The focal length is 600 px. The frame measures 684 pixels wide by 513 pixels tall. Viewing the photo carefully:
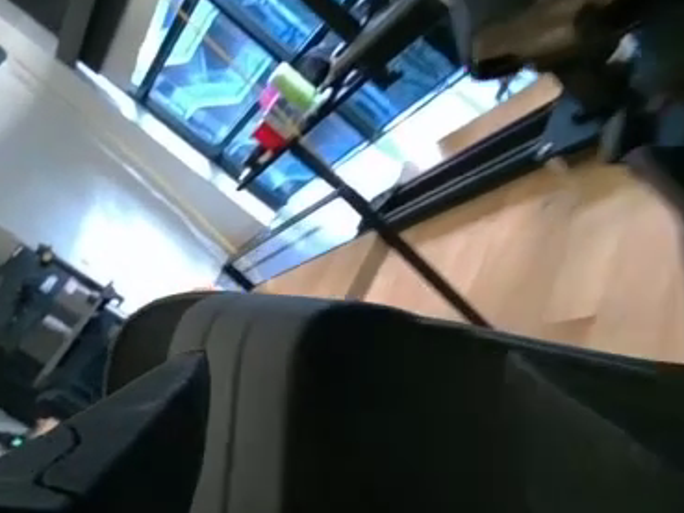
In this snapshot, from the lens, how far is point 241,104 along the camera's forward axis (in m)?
4.150

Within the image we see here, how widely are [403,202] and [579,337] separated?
421 mm

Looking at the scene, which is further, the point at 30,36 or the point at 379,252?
the point at 30,36

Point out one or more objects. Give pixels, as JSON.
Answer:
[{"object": "slide", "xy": [449, 439]}]

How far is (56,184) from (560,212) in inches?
157.35

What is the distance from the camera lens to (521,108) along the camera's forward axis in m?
0.697

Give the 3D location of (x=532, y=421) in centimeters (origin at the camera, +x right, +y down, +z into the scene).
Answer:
(3.0, 2.6, 9.6)

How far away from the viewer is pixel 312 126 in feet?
7.913

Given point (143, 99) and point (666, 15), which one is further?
point (143, 99)

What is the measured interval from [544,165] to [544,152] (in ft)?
0.153

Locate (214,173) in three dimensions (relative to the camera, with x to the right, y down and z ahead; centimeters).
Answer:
(-95.2, -61.2, 441.2)

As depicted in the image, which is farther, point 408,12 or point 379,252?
point 408,12

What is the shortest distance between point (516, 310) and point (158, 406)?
41.9 centimetres

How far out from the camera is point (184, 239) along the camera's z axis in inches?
166.01

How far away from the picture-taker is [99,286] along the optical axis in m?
3.165

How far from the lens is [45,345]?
301.1 centimetres

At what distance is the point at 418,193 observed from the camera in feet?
2.548

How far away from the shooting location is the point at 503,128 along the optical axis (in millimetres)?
650
